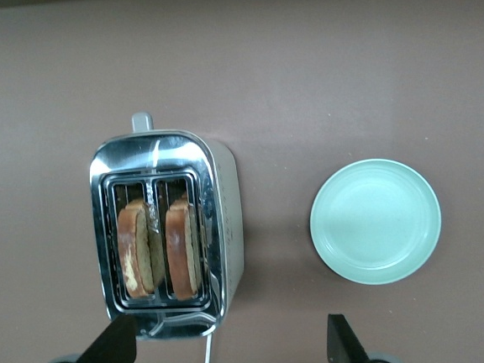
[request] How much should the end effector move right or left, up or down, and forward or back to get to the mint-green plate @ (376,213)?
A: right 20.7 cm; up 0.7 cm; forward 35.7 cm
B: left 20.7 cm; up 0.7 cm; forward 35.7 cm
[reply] A
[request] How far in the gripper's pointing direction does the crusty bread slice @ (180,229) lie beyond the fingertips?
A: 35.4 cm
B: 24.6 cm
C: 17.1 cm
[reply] C
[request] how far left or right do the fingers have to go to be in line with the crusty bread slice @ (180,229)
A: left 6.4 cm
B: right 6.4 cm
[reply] A
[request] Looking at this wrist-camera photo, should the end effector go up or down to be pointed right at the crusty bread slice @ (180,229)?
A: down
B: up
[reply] B
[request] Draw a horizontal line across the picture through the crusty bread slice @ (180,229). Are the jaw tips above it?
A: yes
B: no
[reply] B
